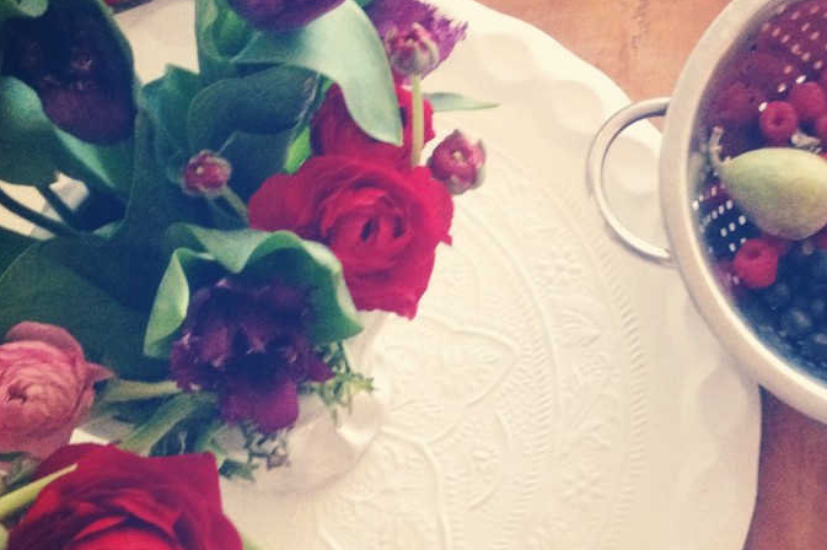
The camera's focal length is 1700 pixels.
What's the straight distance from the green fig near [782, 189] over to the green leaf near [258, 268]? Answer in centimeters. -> Looks like 27.0 centimetres.
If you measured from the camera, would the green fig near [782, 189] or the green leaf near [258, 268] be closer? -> The green leaf is the nearer one.
